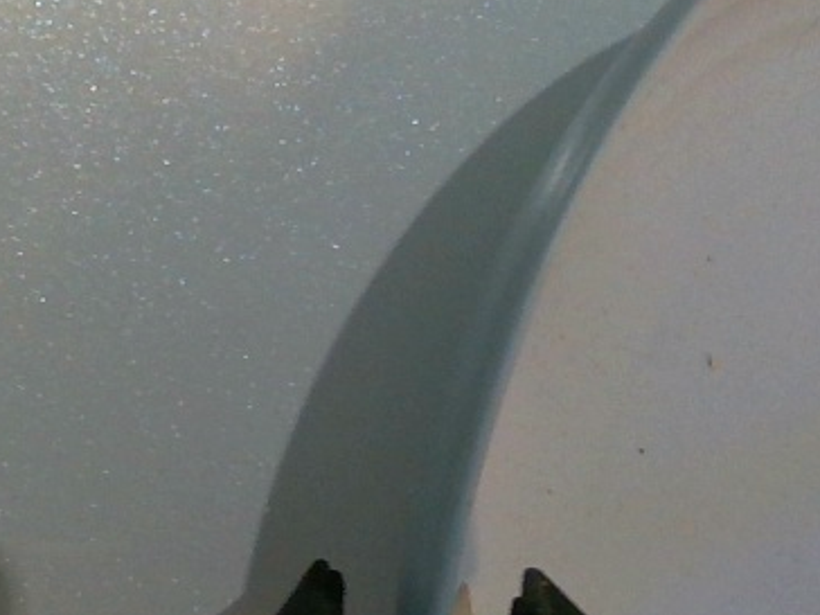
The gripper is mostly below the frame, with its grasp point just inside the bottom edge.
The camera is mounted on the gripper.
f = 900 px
The plate at (x=787, y=375) closer than 1.8 inches to the fingertips?
no

